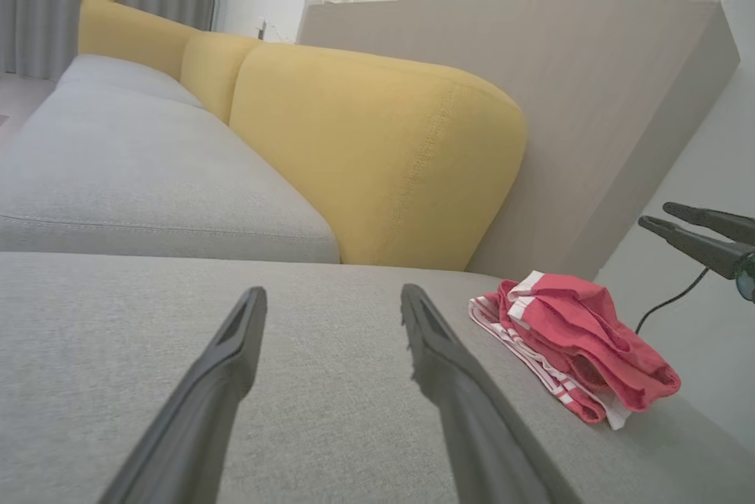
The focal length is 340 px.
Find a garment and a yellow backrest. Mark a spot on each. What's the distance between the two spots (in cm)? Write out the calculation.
Garment: at (581, 336), depth ≈ 31.4 cm
Yellow backrest: at (372, 154), depth ≈ 65.4 cm
Offset in the image plane ≈ 32.1 cm
Depth offset = 65.4 - 31.4 = 34.0 cm
Total distance = √(offset in the image plane² + depth offset²) = √(32.1² + 34.0²) = 46.8 cm
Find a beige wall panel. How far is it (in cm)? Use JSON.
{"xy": [581, 105], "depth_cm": 63.6}
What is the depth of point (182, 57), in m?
2.242
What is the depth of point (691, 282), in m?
0.683
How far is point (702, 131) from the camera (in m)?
0.668
